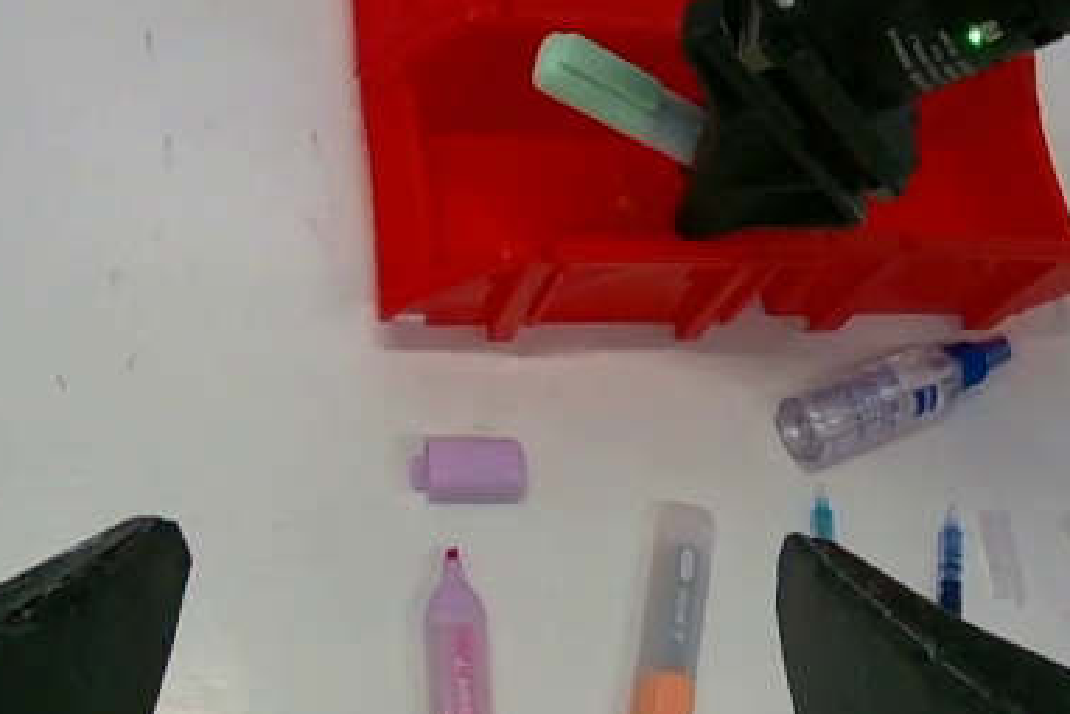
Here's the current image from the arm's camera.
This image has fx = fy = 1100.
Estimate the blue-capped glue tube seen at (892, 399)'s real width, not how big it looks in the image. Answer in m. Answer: 0.036 m
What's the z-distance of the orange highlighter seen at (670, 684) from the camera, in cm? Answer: Depth: 42.8 cm.
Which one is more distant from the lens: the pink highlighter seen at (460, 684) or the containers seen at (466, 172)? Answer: Looks like the containers.
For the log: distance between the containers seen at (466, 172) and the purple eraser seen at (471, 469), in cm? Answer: Roughly 15.0 cm.
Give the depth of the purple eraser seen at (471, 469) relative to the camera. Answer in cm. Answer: The purple eraser seen at (471, 469) sits about 43.9 cm away.
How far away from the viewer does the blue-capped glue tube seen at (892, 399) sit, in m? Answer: 0.489 m from the camera.
